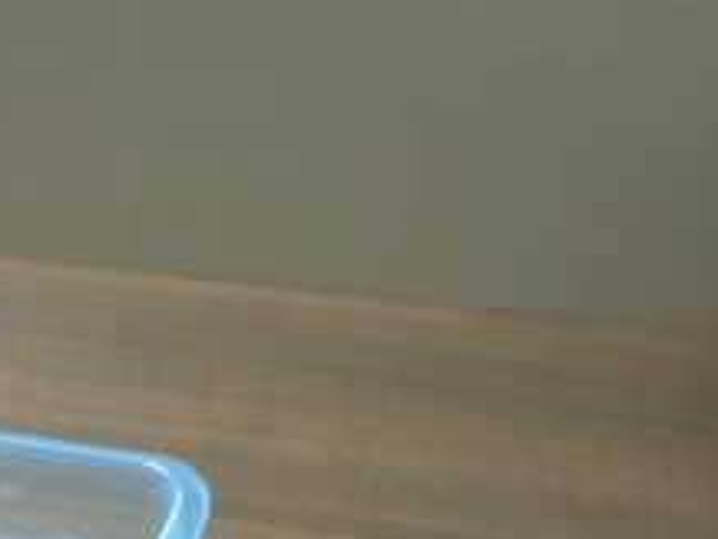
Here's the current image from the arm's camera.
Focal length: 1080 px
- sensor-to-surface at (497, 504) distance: 18 in.
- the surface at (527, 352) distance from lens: 23 in.
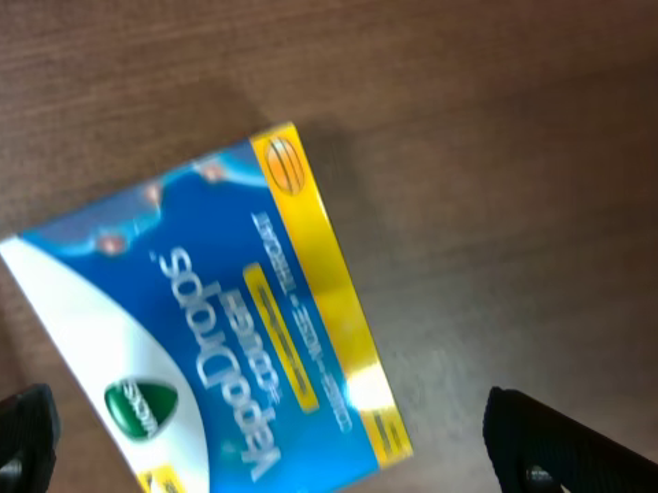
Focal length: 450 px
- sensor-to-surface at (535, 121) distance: 7 in.
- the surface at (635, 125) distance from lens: 7 in.
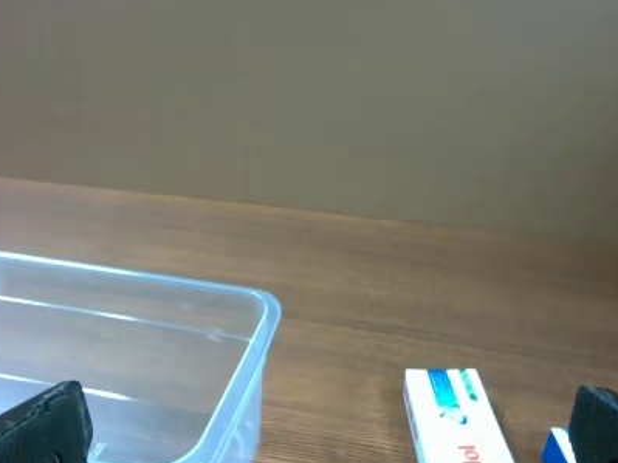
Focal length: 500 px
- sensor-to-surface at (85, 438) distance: 4 in.
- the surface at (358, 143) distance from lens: 23 in.
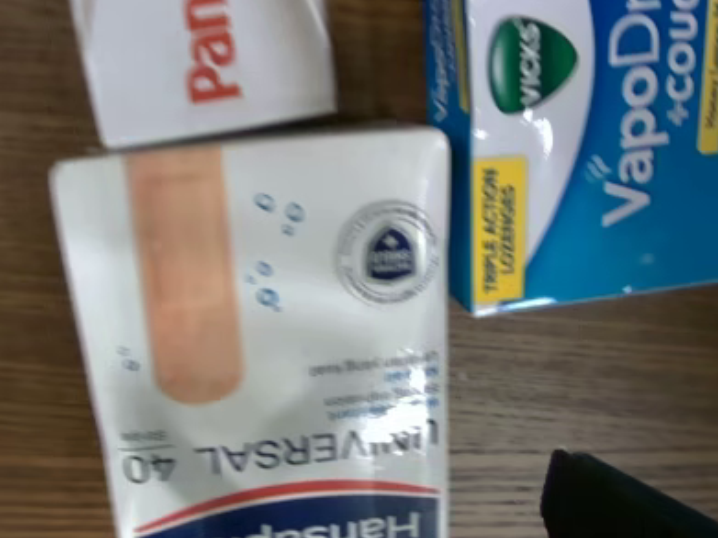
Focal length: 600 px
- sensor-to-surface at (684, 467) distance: 8 in.
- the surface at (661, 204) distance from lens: 6 in.
